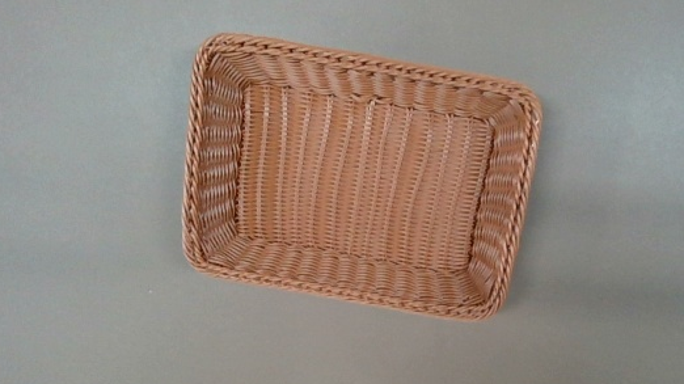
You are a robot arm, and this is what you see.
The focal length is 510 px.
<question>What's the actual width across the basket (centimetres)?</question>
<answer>24.1</answer>
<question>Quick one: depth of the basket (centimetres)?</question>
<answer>56.6</answer>
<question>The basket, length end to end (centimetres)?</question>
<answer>34.4</answer>
